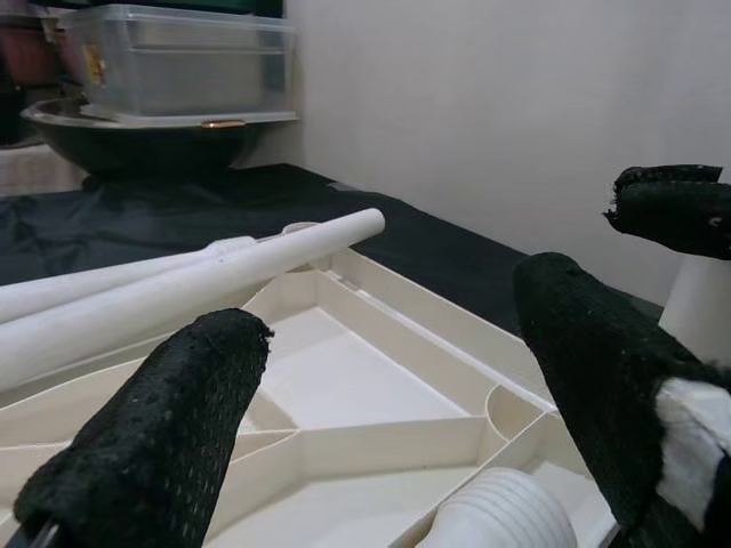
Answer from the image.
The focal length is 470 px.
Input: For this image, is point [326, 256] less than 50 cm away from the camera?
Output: Yep
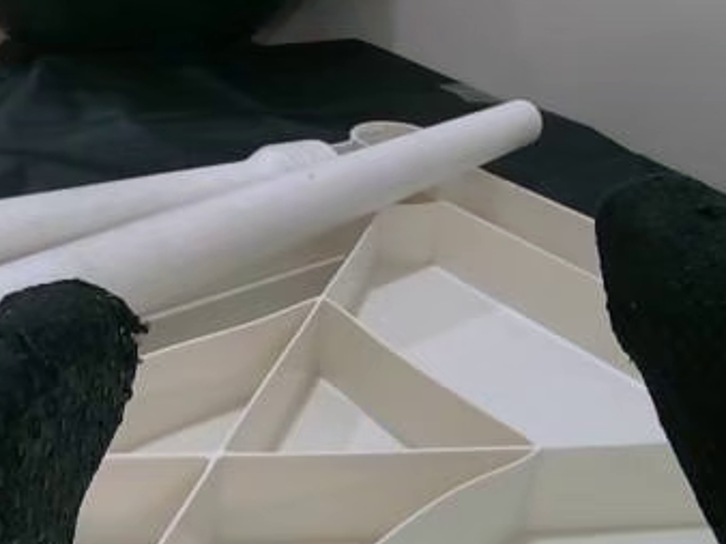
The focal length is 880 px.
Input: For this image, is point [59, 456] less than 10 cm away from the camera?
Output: Yep
